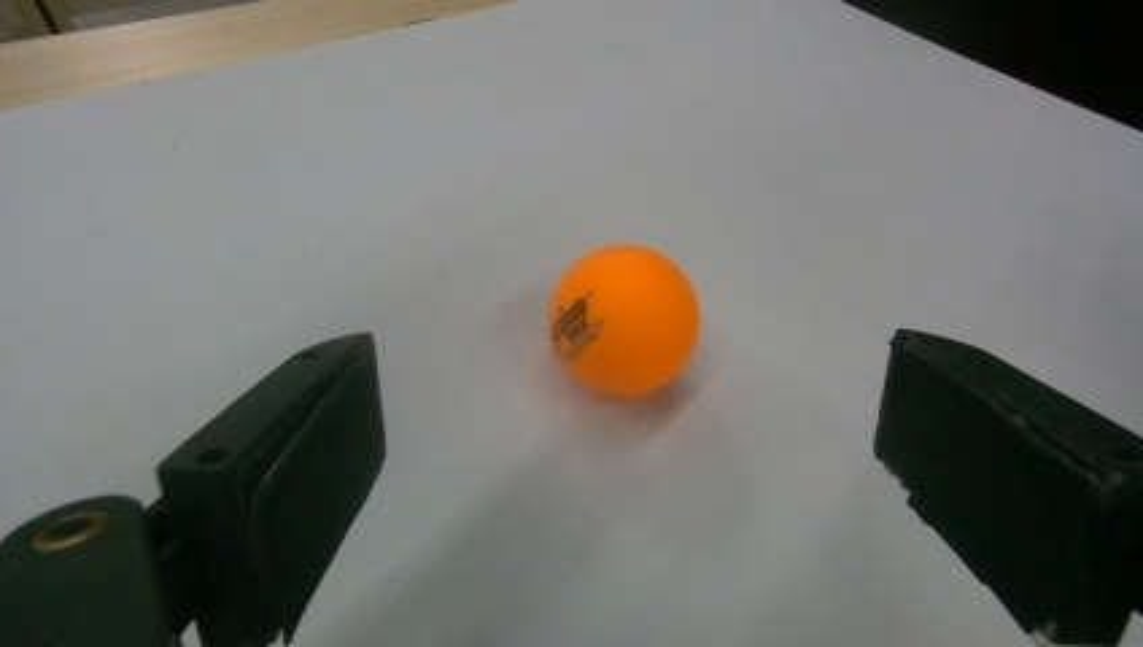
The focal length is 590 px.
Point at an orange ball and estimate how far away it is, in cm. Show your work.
Pixel: (624, 319)
Edges: (624, 243), (624, 397)
Span in pixels = 397 − 243 = 154 px
Physical span ≈ 3.9 cm
Distance from the camera = focal length × physical span / span in pixels = 590 × 3.9 / 154 = 14.9 cm
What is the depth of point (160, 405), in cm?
14.3
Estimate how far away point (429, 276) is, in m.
0.184
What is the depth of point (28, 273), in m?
0.163
